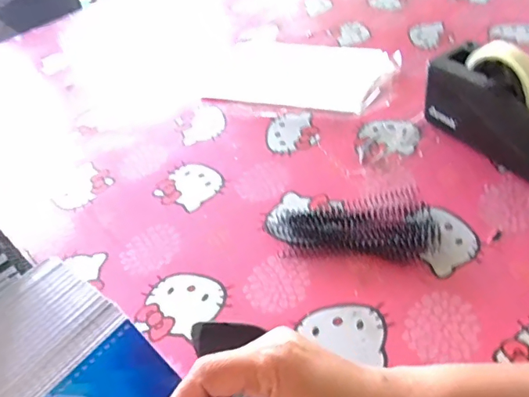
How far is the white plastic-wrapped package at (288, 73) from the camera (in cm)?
74.8
